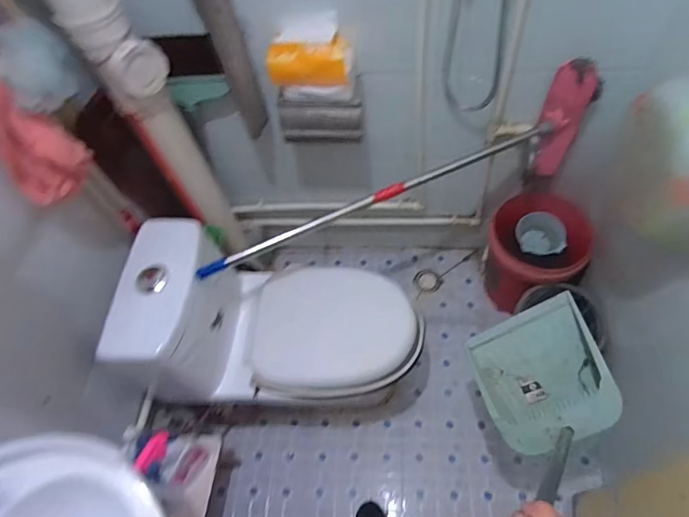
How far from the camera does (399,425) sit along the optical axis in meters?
1.277

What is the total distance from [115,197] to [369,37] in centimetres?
66.3

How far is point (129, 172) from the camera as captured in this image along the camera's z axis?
3.800 ft

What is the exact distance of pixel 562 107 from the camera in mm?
976

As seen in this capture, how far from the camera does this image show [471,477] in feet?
3.913

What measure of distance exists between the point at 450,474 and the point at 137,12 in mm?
1265

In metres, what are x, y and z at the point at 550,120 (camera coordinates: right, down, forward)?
(0.473, -0.315, 1.007)

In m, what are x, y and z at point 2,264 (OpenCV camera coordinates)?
(-0.592, 0.010, 0.847)

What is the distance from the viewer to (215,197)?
123.9cm

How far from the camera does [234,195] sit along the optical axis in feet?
4.303

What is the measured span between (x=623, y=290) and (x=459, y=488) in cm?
65.8

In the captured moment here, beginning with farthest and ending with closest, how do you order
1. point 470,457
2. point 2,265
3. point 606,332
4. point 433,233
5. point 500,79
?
point 433,233 → point 470,457 → point 606,332 → point 500,79 → point 2,265

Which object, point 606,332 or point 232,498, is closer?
point 606,332

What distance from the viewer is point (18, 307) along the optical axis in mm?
877

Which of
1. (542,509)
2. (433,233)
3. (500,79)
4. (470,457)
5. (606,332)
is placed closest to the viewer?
(542,509)

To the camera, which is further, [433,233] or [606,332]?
[433,233]

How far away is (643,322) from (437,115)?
0.656 metres

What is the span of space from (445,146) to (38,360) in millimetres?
994

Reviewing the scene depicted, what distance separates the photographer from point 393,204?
4.418 feet

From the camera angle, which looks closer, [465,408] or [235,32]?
[235,32]

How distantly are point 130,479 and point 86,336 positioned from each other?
392mm

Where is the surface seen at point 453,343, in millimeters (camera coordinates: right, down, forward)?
(331, 256, 1349)

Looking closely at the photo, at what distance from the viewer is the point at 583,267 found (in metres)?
1.156
